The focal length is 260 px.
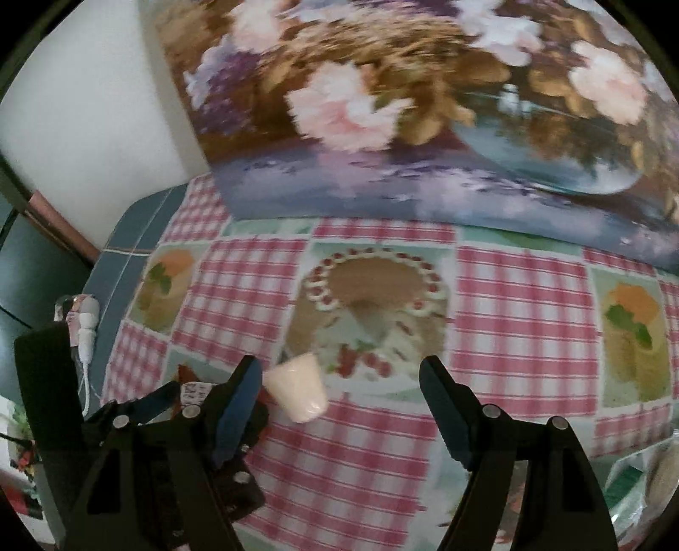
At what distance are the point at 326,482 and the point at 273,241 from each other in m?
0.209

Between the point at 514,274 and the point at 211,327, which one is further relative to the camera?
the point at 211,327

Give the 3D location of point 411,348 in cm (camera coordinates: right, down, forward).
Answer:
(4.7, 3.8, 16.3)

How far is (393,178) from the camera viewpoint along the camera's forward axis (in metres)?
0.183

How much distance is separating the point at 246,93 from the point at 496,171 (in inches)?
7.91

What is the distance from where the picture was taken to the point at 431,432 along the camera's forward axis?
0.135 m

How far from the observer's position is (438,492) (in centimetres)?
11.5

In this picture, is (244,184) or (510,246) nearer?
(510,246)

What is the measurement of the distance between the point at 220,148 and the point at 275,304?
0.522 feet

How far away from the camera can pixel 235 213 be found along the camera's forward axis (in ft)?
0.874

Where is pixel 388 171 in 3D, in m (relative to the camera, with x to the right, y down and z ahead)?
(0.038, -0.091, 0.180)

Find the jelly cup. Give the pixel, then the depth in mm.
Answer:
[299,392], 142 mm

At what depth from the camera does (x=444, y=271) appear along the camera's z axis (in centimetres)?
18.0

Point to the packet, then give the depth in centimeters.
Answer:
(192, 390), 16.4 centimeters

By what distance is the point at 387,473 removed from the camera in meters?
0.130

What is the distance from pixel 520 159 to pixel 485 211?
0.175 ft

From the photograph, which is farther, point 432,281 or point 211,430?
point 432,281

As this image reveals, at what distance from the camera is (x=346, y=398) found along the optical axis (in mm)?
159

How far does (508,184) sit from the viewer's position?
150mm

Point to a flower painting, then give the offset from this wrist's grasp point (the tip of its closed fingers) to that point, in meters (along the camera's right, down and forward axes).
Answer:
(423,105), offset (0.055, -0.158, 0.003)
